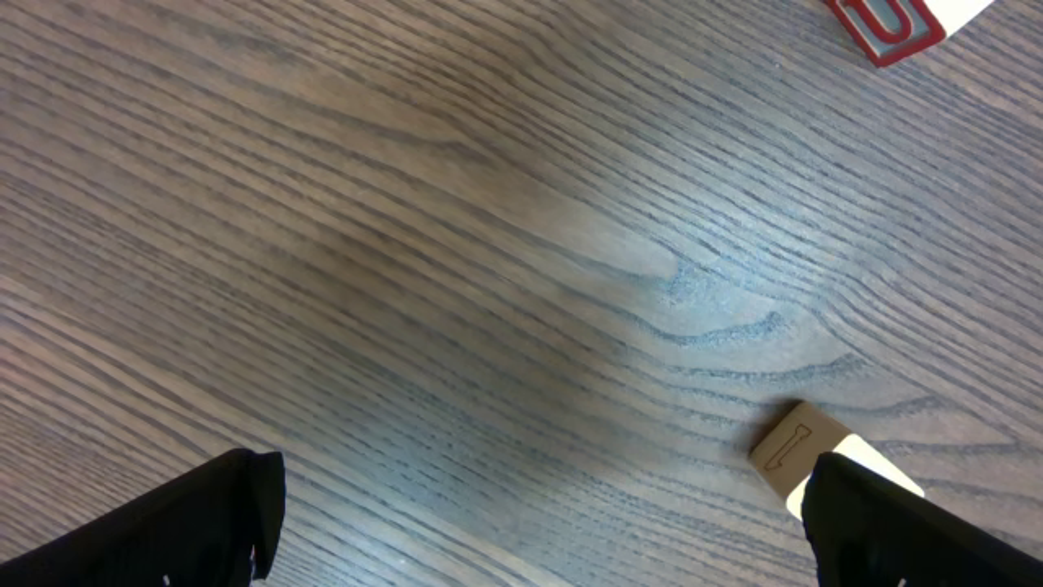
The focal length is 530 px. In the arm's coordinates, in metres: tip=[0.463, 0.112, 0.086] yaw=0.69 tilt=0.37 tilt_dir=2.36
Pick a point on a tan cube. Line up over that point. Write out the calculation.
Tan cube: pixel (809, 434)
Going straight down, the gripper lands at: (530, 372)
Gap right in the picture ≈ 0.087 m
Gap up in the picture ≈ -0.015 m
Picture right, in the arm's axes = (cos(yaw), sin(yaw)) = (cos(0.69), sin(0.69)) = (0.771, 0.637)
Picture up, in the arm's axes = (-sin(yaw), cos(yaw)) = (-0.637, 0.771)
Move = gap right · picture right + gap up · picture up = 0.087 · (0.771, 0.637) + (-0.015) · (-0.637, 0.771) = (0.077, 0.044) m
Goal = tip + move = (0.463, 0.112) + (0.077, 0.044) = (0.540, 0.156) m
Length of the move = √(0.077² + 0.044²) = 0.089 m
Lined up before the move (within 0.02 m)? 0.089 ≥ 0.02, so no
